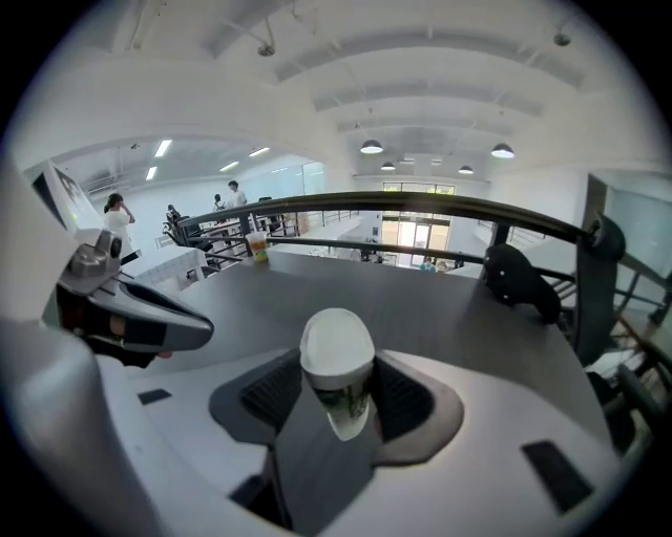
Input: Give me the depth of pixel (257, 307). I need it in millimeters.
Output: That's 378 mm.
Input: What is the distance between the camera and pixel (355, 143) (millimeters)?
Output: 4795 mm from the camera.
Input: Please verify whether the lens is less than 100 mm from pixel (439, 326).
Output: No.
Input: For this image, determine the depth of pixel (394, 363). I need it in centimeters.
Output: It's roughly 7.1 cm from the lens.
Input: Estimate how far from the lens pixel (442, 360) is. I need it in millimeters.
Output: Maybe 225 mm.
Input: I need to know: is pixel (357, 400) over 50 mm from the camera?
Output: Yes.
